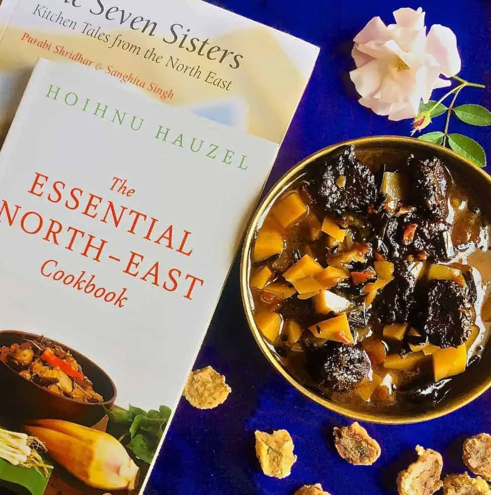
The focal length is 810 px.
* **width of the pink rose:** 6 cm
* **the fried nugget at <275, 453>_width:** 2 cm
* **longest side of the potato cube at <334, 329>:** 2 cm
